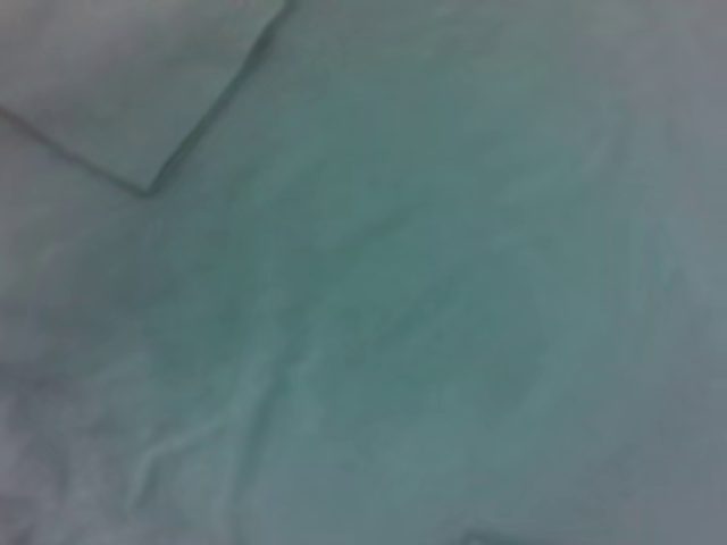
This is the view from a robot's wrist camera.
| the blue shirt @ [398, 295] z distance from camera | 28.8 cm. |
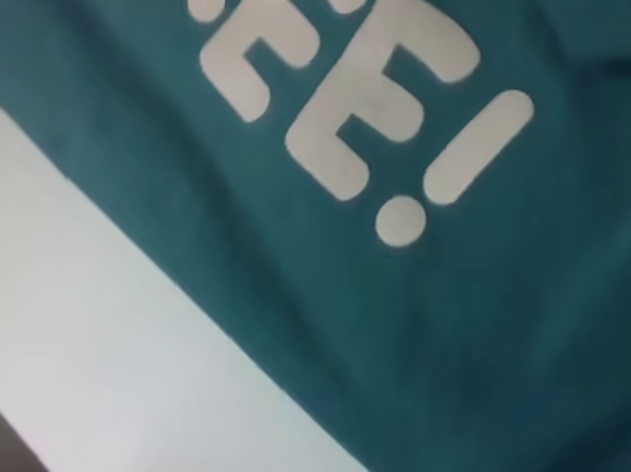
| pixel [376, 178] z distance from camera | 26.7 cm. |
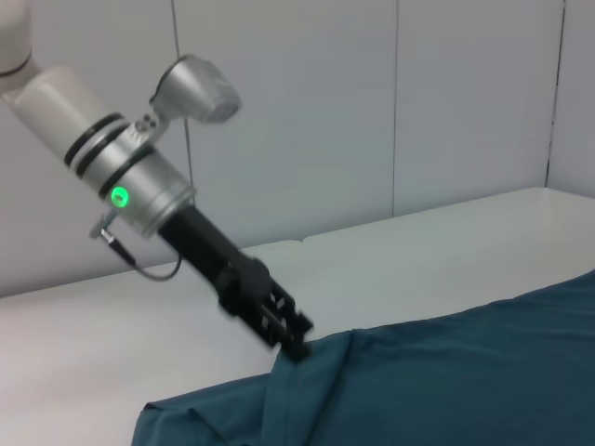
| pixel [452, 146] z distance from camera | 111.2 cm. |
